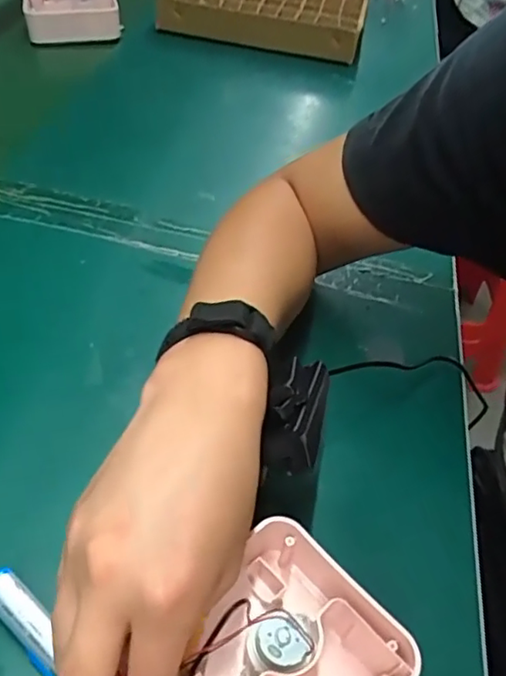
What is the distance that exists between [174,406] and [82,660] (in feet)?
0.35

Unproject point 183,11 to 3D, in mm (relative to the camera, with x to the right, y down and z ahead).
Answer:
(-97, -452, 818)

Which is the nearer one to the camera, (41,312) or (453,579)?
(453,579)

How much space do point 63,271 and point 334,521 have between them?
0.951 feet

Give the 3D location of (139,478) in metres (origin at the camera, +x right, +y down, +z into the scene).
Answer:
(-0.047, 0.058, 0.240)

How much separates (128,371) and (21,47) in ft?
1.94

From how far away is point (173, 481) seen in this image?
0.24m

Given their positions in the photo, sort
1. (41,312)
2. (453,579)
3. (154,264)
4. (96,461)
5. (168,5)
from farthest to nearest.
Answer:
(168,5), (154,264), (41,312), (96,461), (453,579)

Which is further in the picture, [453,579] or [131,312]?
[131,312]

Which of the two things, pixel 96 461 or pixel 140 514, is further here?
pixel 96 461

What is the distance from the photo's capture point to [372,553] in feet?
1.15

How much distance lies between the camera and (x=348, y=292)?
0.50m

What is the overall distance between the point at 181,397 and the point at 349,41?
718 mm

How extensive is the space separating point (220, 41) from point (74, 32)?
199 mm

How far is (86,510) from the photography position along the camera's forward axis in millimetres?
239

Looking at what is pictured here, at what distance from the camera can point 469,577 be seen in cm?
34.5

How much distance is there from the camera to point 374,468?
1.285 ft

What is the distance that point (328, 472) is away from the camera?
0.38 m

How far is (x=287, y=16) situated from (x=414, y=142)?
1.867 ft

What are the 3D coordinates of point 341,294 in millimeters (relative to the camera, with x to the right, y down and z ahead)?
(75, -37, 501)

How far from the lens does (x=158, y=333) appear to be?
446 mm

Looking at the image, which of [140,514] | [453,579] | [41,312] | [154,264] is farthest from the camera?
[154,264]

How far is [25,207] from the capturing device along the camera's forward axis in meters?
0.52
